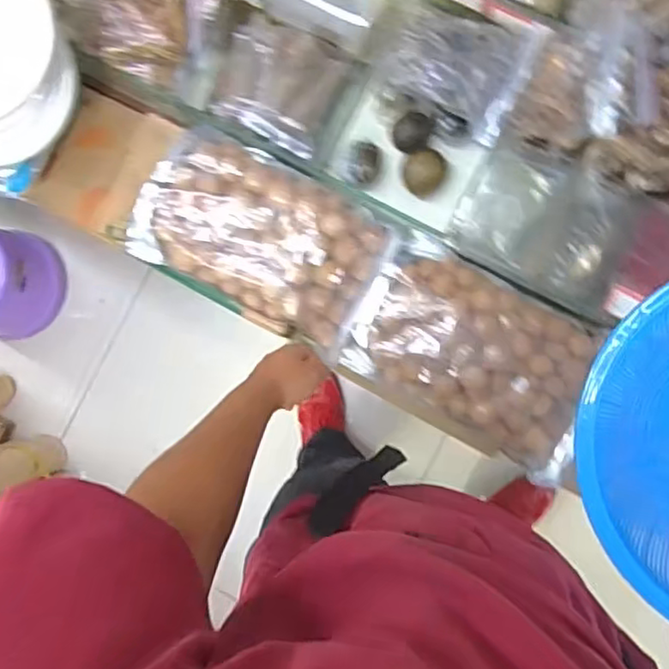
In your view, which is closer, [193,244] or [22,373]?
[193,244]

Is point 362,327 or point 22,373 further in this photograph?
point 22,373

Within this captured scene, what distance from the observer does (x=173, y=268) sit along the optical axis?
0.842 m

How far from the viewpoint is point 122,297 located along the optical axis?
150.2 centimetres

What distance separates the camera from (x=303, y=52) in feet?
2.841

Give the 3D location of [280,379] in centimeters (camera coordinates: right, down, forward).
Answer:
(-5.5, 4.6, 67.8)

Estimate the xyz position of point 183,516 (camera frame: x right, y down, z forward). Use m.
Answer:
(-0.114, 0.138, 0.499)

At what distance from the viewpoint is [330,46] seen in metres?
0.849

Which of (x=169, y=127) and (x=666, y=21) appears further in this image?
(x=169, y=127)

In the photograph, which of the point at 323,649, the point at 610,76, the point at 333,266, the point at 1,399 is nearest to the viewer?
the point at 323,649

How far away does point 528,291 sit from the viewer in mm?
818

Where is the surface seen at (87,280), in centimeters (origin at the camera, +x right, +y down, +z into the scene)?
(-56.7, -12.3, 151.3)

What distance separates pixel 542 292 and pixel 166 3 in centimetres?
61.3

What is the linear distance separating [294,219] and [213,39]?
0.952 feet

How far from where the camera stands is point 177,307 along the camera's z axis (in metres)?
1.517

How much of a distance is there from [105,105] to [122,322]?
2.197ft

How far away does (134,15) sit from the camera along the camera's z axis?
34.08 inches

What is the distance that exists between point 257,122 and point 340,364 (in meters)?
0.338

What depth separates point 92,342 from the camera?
1.526 m

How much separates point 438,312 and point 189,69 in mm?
477

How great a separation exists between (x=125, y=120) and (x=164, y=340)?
0.677m

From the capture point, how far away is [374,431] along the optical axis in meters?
1.495

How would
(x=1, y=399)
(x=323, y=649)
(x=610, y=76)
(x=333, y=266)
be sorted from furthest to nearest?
(x=1, y=399) > (x=333, y=266) > (x=610, y=76) > (x=323, y=649)
